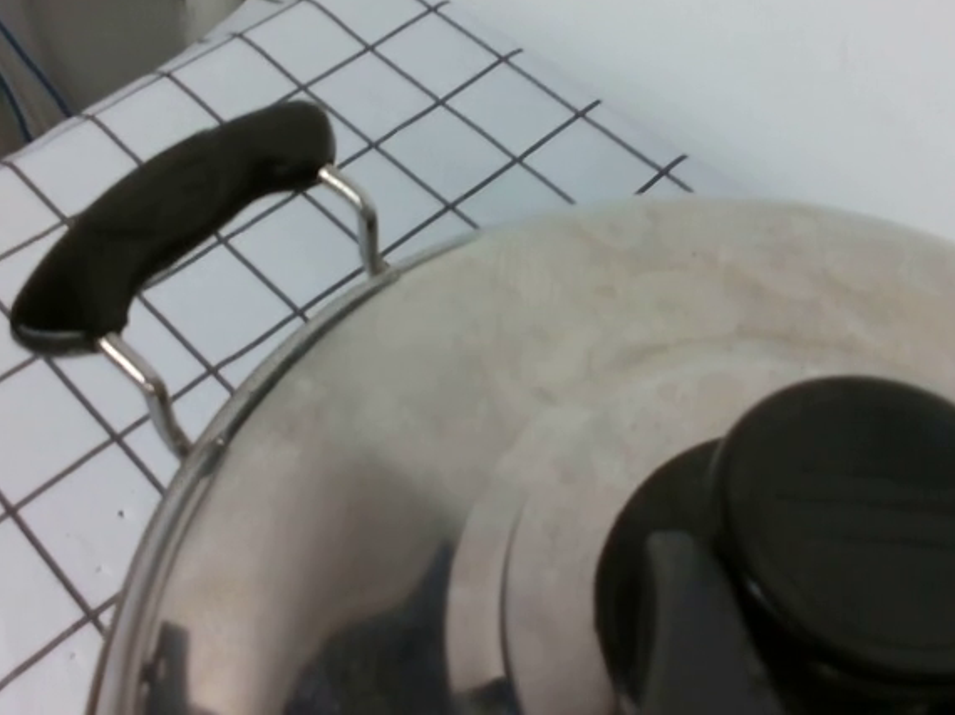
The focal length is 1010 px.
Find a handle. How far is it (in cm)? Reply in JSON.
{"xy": [191, 188], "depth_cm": 22.7}
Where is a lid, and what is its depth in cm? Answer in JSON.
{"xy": [386, 546], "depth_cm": 18.2}
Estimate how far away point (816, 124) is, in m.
0.433
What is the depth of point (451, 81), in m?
0.518
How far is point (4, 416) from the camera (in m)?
0.382
